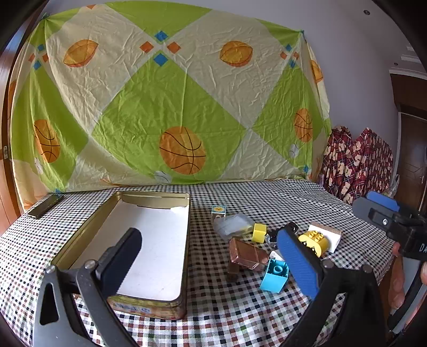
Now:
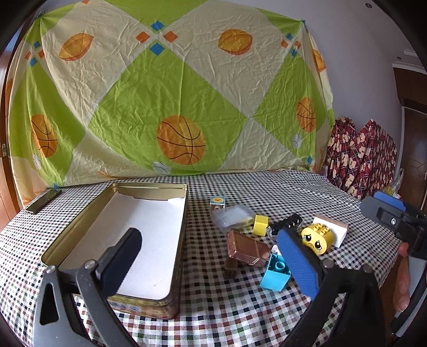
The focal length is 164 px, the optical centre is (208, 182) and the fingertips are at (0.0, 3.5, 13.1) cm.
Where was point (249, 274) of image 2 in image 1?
[249, 278]
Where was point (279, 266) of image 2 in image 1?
[277, 269]
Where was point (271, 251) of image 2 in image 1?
[270, 257]
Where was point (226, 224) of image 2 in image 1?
[227, 232]
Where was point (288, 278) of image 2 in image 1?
[285, 281]
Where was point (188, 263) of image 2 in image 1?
[192, 268]
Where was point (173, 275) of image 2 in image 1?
[182, 279]
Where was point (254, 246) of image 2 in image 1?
[253, 252]
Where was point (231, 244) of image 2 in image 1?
[233, 250]
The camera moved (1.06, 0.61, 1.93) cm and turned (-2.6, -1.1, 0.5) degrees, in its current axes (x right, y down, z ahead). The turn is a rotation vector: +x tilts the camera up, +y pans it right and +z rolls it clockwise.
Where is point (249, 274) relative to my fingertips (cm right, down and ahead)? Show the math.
Same point in image 1: (249, 278)
Lens distortion: too large to triangulate
Depth by eye: about 20.1 cm
Right of the camera: about 5.8 cm
Down from the camera: about 13.2 cm
From the fingertips = (right, down, depth) - fingertips = (5.8, 13.2, 20.1) - (0.0, 3.5, 13.1) = (5.8, 9.7, 7.0) cm
Between the fingers? no
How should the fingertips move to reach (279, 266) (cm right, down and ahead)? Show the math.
Same point in image 1: (277, 269)
Lens distortion: too large to triangulate
Depth by eye: about 17.4 cm
Right of the camera: about 8.9 cm
Down from the camera: about 10.6 cm
From the fingertips = (right, down, depth) - fingertips = (8.9, 10.6, 17.4) - (0.0, 3.5, 13.1) = (8.9, 7.1, 4.3) cm
Between the fingers? no
